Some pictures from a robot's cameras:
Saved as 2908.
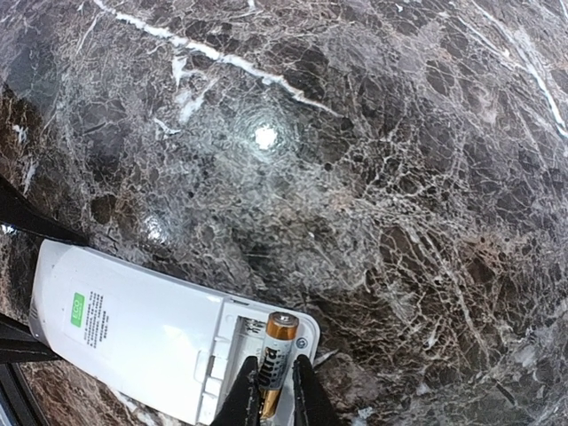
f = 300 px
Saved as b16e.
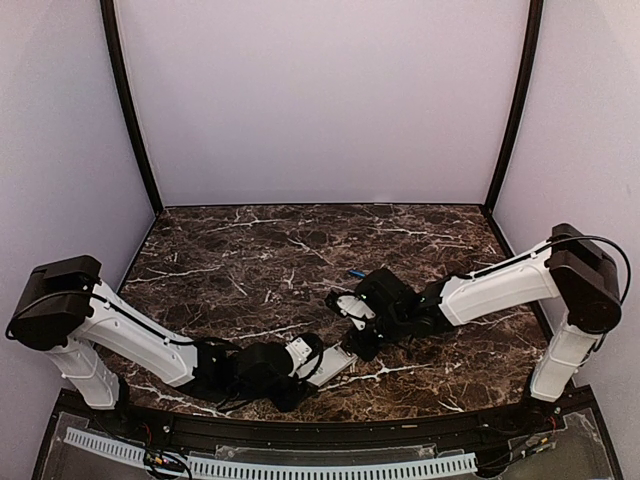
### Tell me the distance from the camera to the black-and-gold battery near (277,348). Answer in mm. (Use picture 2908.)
Roughly 91 millimeters from the viewpoint.

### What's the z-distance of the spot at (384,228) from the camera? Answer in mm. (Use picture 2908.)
About 113 millimeters.

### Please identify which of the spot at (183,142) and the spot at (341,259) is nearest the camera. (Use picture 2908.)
The spot at (341,259) is the nearer one.

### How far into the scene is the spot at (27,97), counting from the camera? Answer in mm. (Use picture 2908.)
Roughly 170 millimeters from the viewpoint.

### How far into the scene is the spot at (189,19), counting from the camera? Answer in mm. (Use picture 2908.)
Depth: 149 millimeters.

